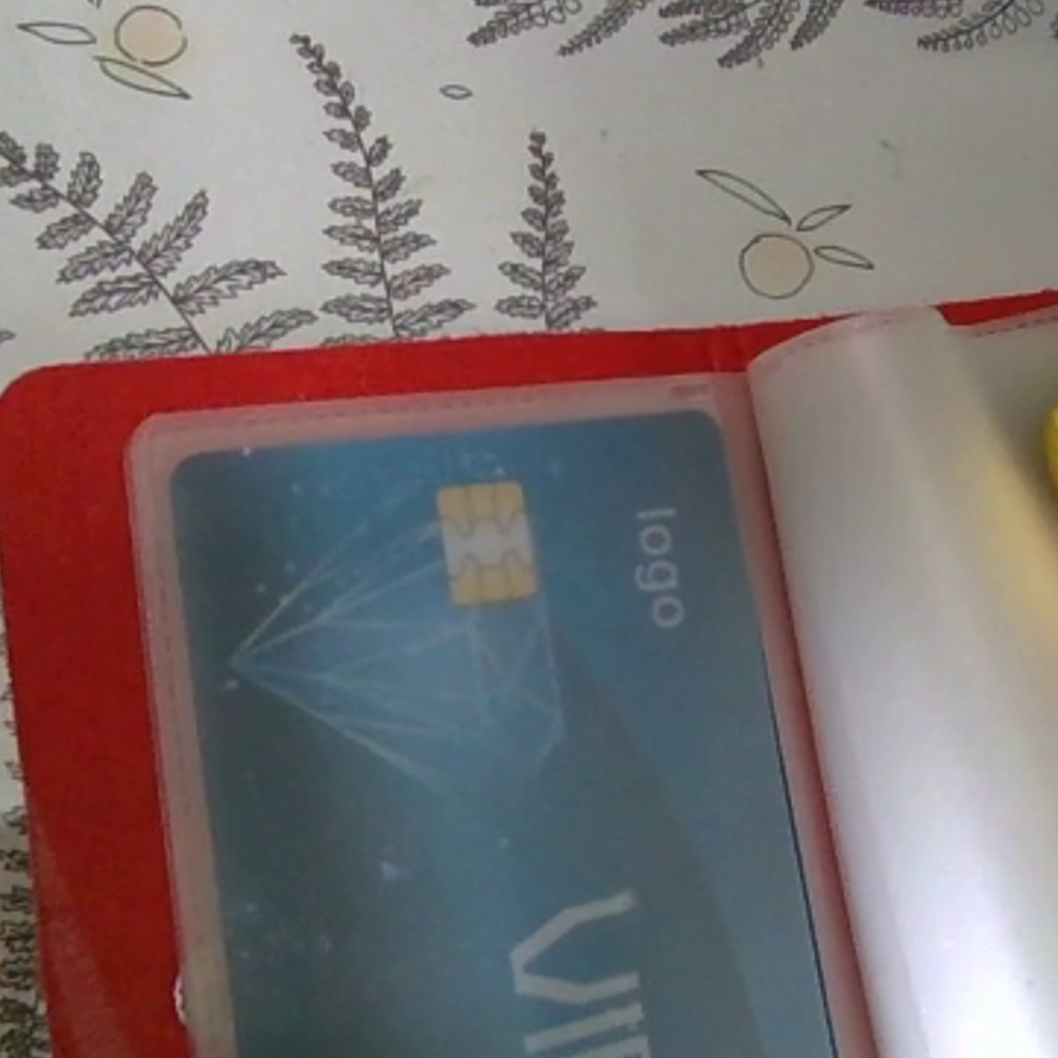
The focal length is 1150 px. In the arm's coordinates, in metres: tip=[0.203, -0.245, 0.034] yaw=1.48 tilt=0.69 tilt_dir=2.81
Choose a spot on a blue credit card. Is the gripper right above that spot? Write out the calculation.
Blue credit card: pixel (517, 939)
Spot straight below the gripper: (537, 891)
Error right in the image ≈ -0.003 m
Error up in the image ≈ -0.004 m
Image right, in the arm's axes = (cos(yaw), sin(yaw)) = (cos(1.48), sin(1.48)) = (0.091, 0.996)
Image up, in the arm's axes = (-sin(yaw), cos(yaw)) = (-0.996, 0.091)
Move = error right * image right + error up * image up = -0.003 * (0.091, 0.996) + (-0.004) * (-0.996, 0.091) = (0.004, -0.003) m
Target = tip + move = (0.203, -0.245) + (0.004, -0.003) = (0.207, -0.248) m
Length of the move = sqrt(0.004^2 + (-0.003)^2) = 0.005 m
Lined up (within 0.02 m)? 0.005 < 0.02, so yes
